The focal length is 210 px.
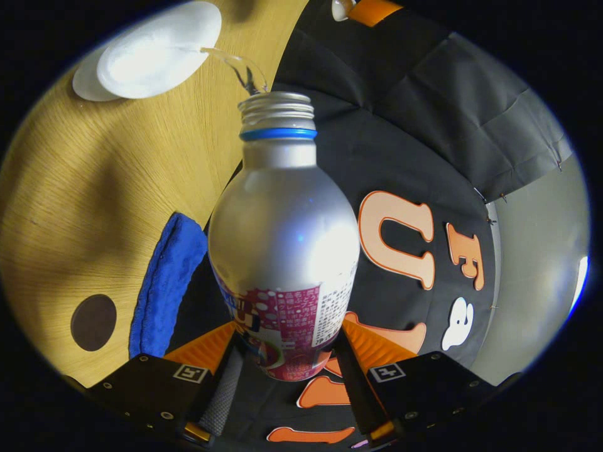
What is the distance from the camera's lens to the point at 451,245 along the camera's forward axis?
739 millimetres

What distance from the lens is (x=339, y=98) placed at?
28.38 inches

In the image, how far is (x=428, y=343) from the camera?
0.560m

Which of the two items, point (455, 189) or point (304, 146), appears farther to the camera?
point (455, 189)

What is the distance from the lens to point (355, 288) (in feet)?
1.821

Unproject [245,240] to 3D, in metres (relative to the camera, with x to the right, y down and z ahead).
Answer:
(-0.018, 0.005, 0.065)

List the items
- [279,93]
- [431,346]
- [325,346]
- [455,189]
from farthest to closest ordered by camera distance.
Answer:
[455,189] → [431,346] → [325,346] → [279,93]

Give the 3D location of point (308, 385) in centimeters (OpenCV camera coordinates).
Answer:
(2.7, 46.9, 37.5)

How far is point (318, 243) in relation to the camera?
66mm

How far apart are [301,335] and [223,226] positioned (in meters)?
0.064

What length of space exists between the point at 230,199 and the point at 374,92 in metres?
0.887

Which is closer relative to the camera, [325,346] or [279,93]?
[279,93]

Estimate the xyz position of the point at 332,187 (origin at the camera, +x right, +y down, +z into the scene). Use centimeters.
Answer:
(1.2, -1.7, 7.8)

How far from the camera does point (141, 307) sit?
191mm

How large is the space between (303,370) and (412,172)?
0.914 meters

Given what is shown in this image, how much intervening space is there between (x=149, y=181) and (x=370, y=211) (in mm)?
631

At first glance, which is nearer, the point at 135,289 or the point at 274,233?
the point at 274,233

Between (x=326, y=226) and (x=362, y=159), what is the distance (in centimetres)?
76.5

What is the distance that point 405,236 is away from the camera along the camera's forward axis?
664 mm

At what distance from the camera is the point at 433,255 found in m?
0.681

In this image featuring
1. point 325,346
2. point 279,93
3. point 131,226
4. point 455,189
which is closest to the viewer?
point 279,93

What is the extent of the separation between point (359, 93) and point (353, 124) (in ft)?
0.552

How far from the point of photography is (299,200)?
6.8 centimetres
